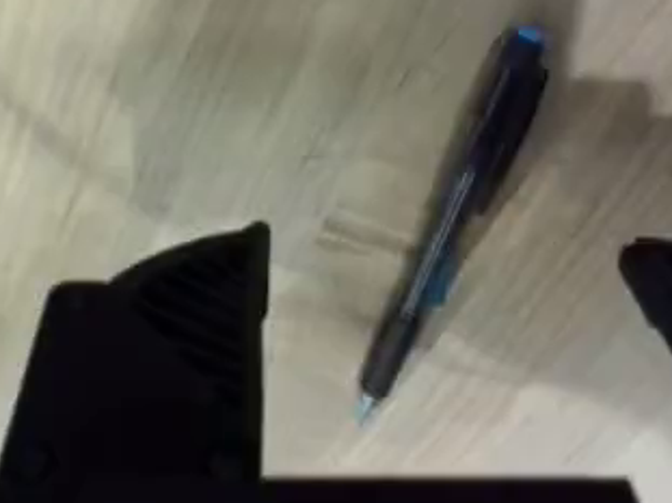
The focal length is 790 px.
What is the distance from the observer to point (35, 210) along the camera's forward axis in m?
0.246

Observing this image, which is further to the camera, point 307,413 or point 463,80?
point 307,413

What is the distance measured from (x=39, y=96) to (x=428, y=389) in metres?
0.163

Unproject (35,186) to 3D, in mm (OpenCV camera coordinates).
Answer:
(-95, -20, 242)

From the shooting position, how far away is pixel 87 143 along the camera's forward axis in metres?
0.234

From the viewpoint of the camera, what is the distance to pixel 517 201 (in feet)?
0.800

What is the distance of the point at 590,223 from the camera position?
0.247 m

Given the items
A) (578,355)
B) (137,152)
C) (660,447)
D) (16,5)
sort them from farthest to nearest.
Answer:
(660,447)
(578,355)
(137,152)
(16,5)

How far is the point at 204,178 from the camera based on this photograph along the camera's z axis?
0.240m

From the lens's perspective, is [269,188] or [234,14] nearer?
[234,14]

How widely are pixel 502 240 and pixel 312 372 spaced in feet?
0.265

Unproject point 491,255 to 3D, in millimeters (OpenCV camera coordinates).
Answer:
(49, 1, 253)

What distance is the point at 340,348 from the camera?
0.898 ft

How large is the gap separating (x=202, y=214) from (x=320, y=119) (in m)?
0.050

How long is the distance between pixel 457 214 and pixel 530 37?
5.5 centimetres

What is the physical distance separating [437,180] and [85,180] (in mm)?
109

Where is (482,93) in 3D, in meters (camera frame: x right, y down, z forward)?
(0.041, -0.045, 0.225)

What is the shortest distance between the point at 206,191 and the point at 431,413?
0.115 meters

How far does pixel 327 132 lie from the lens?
23.3cm

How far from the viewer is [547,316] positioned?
0.265 meters

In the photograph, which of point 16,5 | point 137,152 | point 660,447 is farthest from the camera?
point 660,447

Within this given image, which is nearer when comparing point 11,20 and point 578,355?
point 11,20

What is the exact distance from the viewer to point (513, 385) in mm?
280
